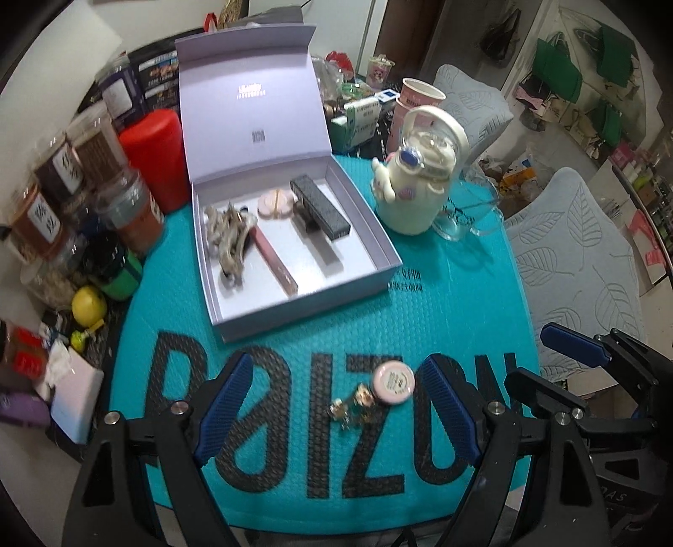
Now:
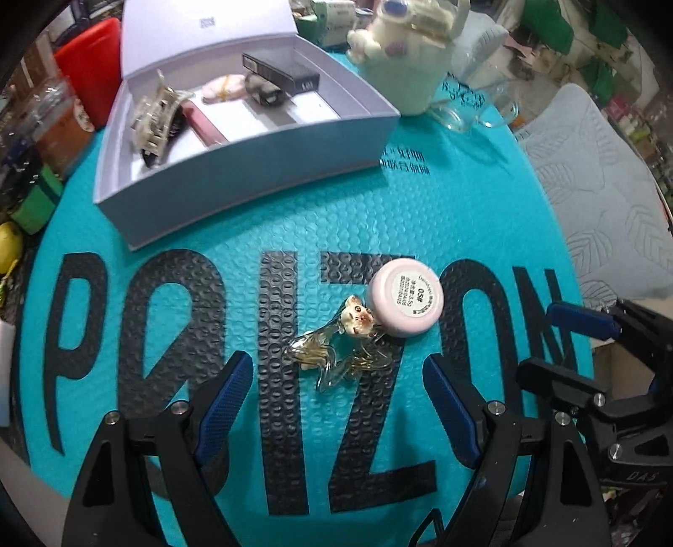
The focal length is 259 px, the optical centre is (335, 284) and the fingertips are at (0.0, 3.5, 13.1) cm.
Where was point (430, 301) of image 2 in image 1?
[406, 386]
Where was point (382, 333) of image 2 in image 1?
[377, 402]
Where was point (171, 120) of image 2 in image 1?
[243, 243]
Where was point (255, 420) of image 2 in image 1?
[305, 444]
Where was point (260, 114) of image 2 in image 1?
[305, 238]
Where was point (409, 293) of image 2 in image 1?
[394, 382]
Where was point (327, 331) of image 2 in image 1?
[347, 401]
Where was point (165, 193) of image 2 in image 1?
[256, 319]
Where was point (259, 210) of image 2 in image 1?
[309, 324]
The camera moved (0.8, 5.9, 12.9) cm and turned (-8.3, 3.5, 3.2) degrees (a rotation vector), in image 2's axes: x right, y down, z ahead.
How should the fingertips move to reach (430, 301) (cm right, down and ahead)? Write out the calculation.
Same point in image 1: (406, 386)
Lens distortion: too large to triangulate
Depth by eye: about 15.2 cm
Right of the camera: about 5.9 cm
Down from the camera: about 1.0 cm
From the fingertips = (right, down, depth) - fingertips = (5.9, 1.0, 15.2) - (0.0, 3.5, 13.1) = (5.9, -2.5, 2.1) cm
Between the fingers? no
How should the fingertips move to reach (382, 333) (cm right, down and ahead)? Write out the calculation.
Same point in image 1: (377, 402)
Lens distortion: too large to triangulate
Depth by eye: about 15.6 cm
Right of the camera = (x - centre x) * depth / focal length = (382 - 335) * 15.6 / 259 = 2.8 cm
Down from the camera = (y - centre y) * depth / focal length = (333 - 284) * 15.6 / 259 = 3.0 cm
From the fingertips = (right, down, depth) - fingertips = (2.8, 3.0, 15.6) - (0.0, 3.5, 13.1) = (2.8, -0.5, 2.5) cm
Between the fingers? no
